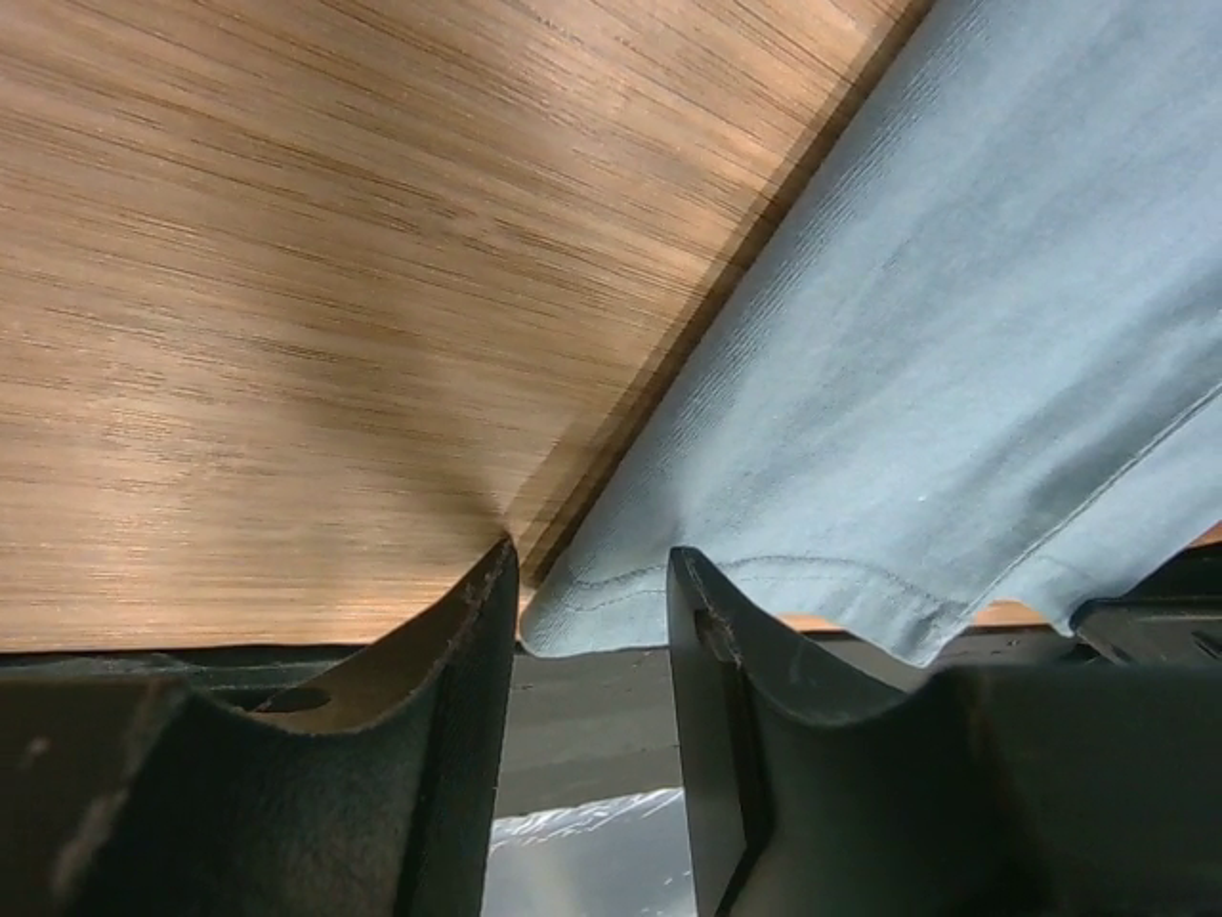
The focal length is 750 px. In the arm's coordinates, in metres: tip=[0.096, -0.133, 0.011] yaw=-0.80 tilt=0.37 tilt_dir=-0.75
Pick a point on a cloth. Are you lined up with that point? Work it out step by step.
Cloth: pixel (948, 405)
Going straight down, the gripper lands at: (596, 554)
Offset right in the picture: about 0.078 m
Offset up in the picture: about 0.015 m
Picture right, in the arm's axes = (cos(yaw), sin(yaw)) = (cos(-0.80), sin(-0.80)) = (0.697, -0.717)
Picture up, in the arm's axes = (-sin(yaw), cos(yaw)) = (0.717, 0.697)
Move = offset right * picture right + offset up * picture up = 0.078 * (0.697, -0.717) + 0.015 * (0.717, 0.697) = (0.065, -0.045) m
Target = tip + move = (0.096, -0.133) + (0.065, -0.045) = (0.161, -0.178) m
Length of the move = sqrt(0.065^2 + (-0.045)^2) = 0.079 m
Lined up (within 0.02 m)? 0.079 >= 0.02, so no
